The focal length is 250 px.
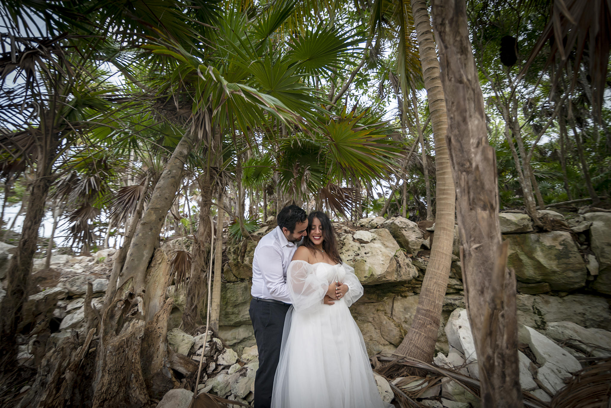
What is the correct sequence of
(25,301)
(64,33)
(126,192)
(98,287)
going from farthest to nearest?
1. (98,287)
2. (126,192)
3. (25,301)
4. (64,33)

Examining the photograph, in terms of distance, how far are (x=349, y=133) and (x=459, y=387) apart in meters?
2.70

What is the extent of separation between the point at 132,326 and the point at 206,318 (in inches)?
64.1

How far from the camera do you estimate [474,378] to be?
2291 millimetres

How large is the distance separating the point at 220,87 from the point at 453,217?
9.08 ft

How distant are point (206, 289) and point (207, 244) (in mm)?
839

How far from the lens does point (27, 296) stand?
2760mm

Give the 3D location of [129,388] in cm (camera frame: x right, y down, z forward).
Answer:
(-159, 167, 229)

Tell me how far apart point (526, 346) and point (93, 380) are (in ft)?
14.1

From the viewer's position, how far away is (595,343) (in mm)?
2619

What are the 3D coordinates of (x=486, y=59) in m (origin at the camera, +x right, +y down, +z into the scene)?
(4.05, -3.23, 5.63)

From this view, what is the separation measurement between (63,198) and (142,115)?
1649mm

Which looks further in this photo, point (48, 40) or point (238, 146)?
point (238, 146)

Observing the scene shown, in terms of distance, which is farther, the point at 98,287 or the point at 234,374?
the point at 98,287

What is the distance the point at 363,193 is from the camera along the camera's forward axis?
5.14 m

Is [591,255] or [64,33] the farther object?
[591,255]

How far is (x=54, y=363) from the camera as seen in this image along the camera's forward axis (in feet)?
7.06

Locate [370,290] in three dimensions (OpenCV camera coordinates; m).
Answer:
(1.20, 1.58, 4.61)

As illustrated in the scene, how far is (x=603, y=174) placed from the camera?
5.25 meters

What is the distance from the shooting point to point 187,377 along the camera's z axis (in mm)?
2764

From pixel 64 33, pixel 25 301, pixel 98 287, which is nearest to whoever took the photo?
pixel 64 33

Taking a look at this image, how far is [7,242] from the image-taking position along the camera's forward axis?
18.5 ft

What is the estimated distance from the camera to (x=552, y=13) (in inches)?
49.1
